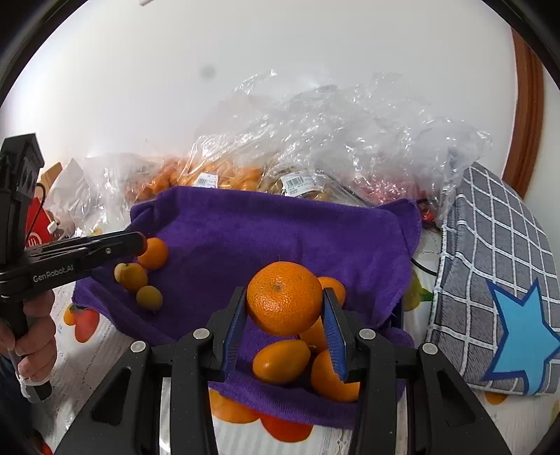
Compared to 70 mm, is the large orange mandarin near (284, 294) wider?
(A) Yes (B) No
(B)
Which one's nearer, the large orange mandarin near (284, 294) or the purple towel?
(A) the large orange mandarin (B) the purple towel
(A)
